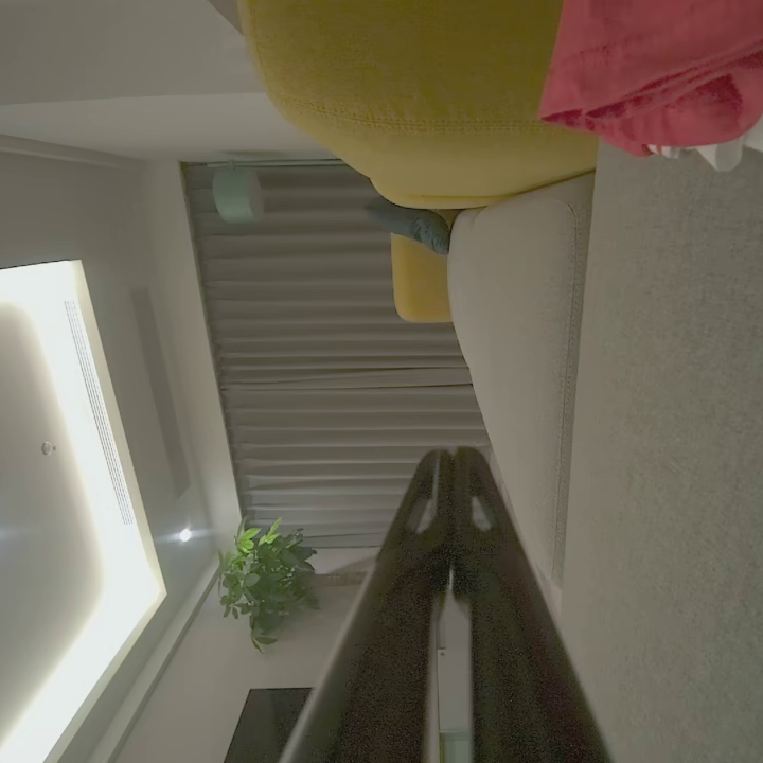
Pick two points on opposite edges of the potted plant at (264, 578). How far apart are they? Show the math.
Physical span ≈ 67.2 cm
Edge pixels: (225, 610), (305, 546)
Apparent span = sqrt((305 - 225)^2 + (610 - 546)^2) = 102 px
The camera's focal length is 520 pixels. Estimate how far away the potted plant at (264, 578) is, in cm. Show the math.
Distance from the camera = focal length * physical span / apparent span = 520 * 67.2 / 102 = 342.6 cm
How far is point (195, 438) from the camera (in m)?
3.78
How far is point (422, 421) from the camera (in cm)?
406.4
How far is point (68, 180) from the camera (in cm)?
264.6
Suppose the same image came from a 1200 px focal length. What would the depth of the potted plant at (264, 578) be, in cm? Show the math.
Distance from the camera = focal length * physical span / apparent span = 1200 * 67.2 / 102 = 790.6 cm
